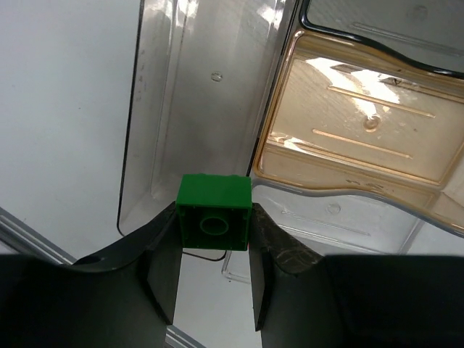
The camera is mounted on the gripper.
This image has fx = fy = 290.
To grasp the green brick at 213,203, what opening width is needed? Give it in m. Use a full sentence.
The green brick at 213,203 measures 0.034 m across.
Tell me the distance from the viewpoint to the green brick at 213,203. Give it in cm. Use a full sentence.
The estimated depth of the green brick at 213,203 from the camera is 12.7 cm.
